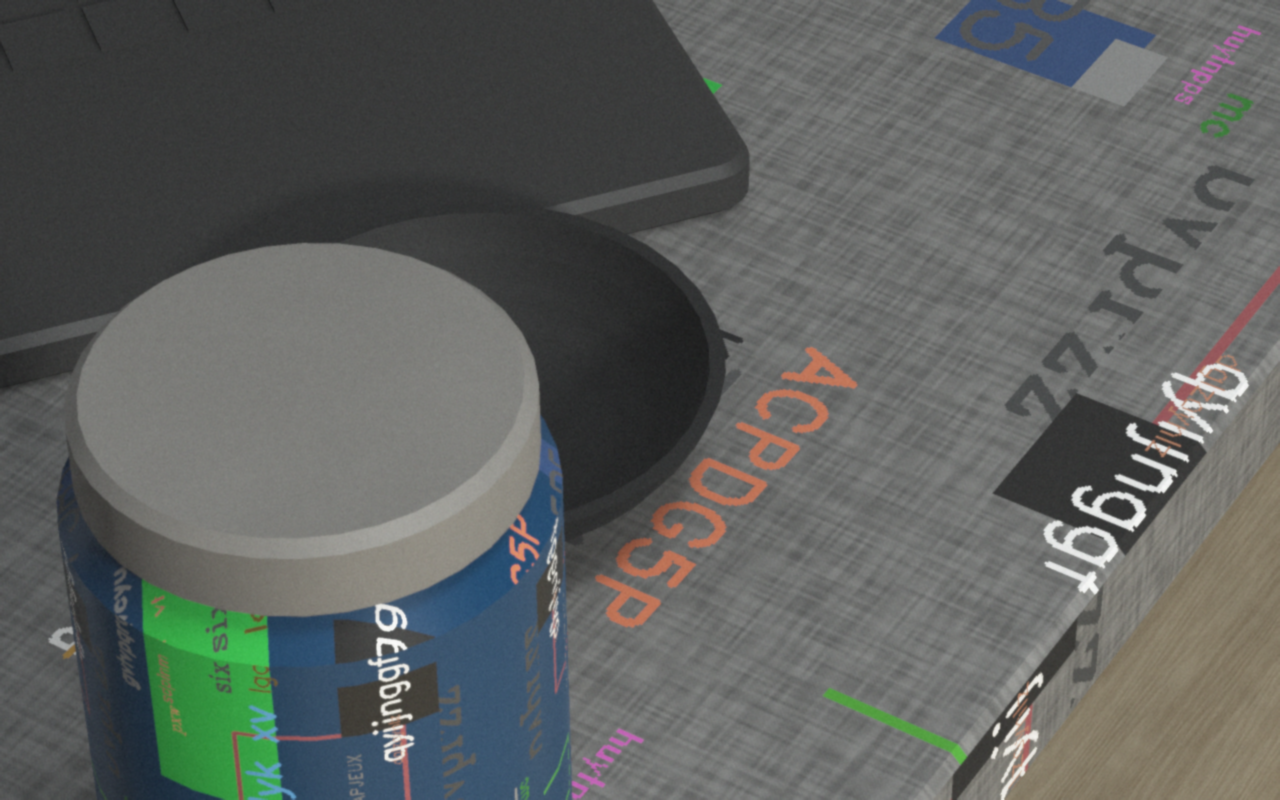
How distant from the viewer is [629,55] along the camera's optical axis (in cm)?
85.6

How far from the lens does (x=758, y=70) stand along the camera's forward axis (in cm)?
87.2

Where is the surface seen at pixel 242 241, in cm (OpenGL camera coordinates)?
(-7.9, 3.1, -81.1)

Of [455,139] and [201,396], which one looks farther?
[455,139]

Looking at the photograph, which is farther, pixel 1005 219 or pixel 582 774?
pixel 1005 219

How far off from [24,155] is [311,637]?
287 mm

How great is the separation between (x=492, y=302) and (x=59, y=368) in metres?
0.218

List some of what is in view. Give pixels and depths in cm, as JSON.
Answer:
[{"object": "jar", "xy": [316, 538], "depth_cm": 56.0}]

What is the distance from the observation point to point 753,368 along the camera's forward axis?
0.799m

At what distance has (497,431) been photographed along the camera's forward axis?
22.68 inches

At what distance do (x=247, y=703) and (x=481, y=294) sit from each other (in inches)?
2.78

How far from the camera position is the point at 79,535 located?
0.587 m

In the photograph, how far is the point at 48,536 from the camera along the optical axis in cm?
76.5

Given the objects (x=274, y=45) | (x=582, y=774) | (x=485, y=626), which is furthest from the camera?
(x=274, y=45)

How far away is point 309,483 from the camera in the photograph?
568mm

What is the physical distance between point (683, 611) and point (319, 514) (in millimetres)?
194

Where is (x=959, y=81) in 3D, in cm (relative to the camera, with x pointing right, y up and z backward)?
(6.8, 6.8, -86.8)

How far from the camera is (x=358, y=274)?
60.2cm
